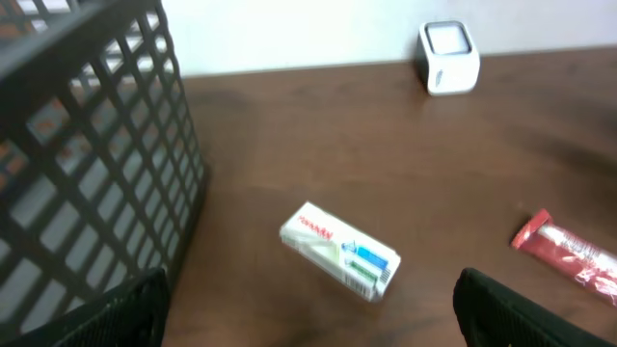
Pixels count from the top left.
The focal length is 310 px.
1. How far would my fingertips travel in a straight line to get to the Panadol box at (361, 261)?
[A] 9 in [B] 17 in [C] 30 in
A
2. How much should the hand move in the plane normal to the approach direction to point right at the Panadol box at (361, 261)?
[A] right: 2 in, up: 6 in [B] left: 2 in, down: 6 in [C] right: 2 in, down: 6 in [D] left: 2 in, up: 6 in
C
